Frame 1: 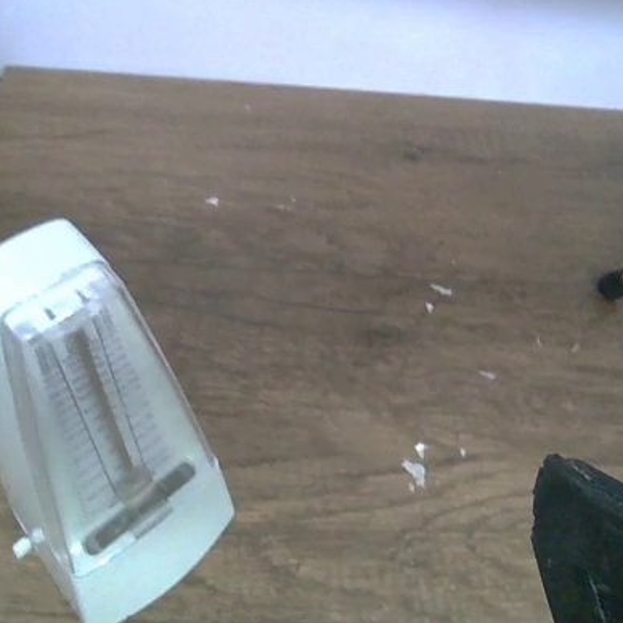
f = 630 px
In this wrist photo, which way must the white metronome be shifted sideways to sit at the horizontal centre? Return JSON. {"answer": "right"}
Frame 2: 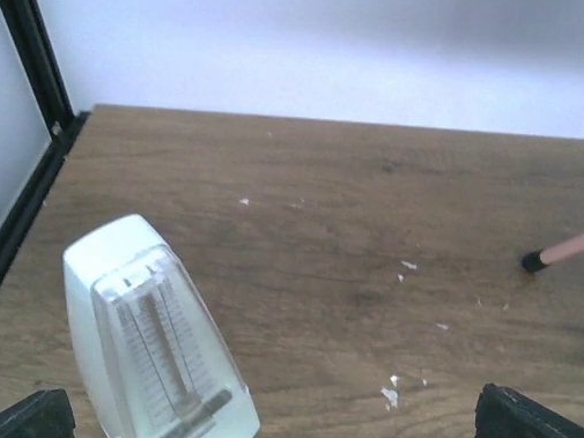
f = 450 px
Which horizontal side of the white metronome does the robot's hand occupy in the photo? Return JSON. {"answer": "right"}
